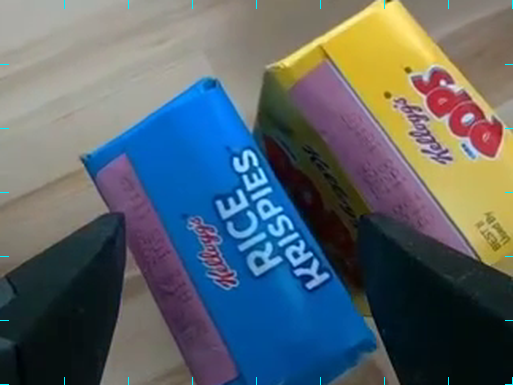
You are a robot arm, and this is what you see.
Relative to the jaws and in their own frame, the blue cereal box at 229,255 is 0.4 cm left, 1.0 cm down and 0.9 cm forward.
